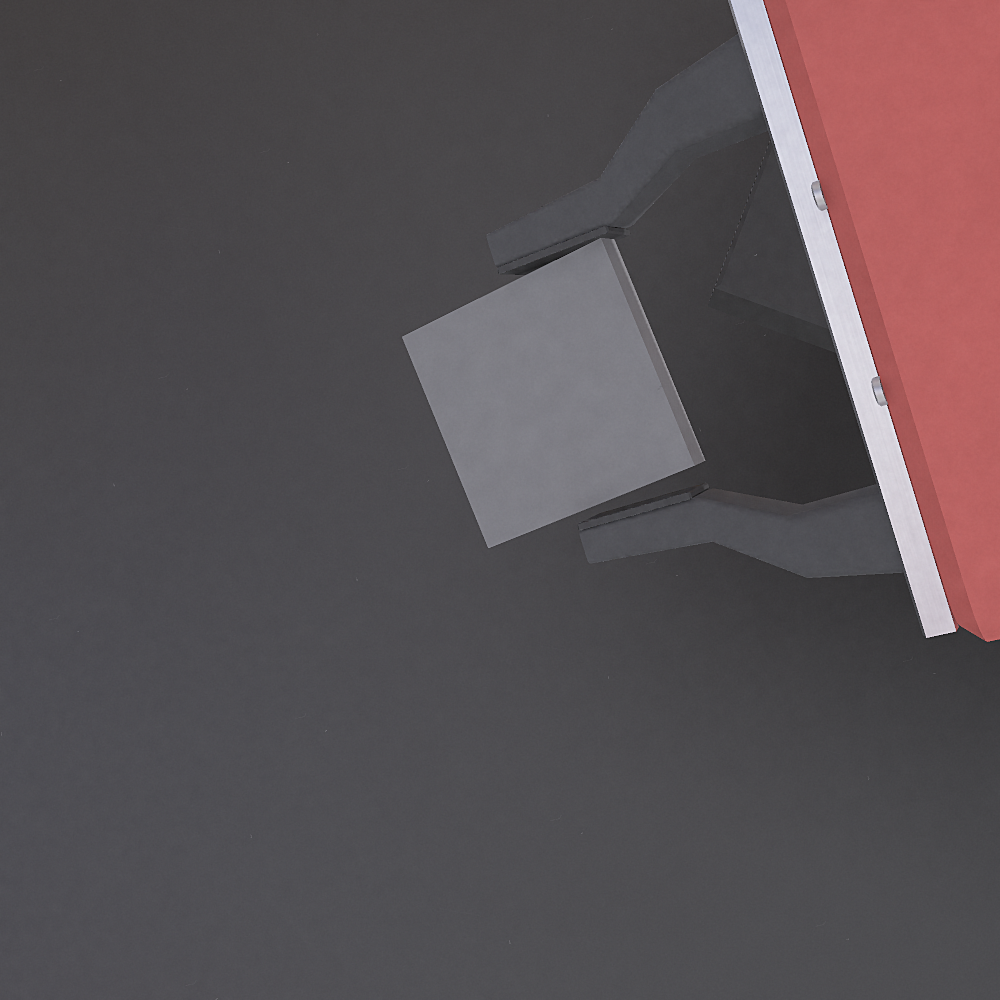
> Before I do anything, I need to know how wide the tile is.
My estimate is 2 in.
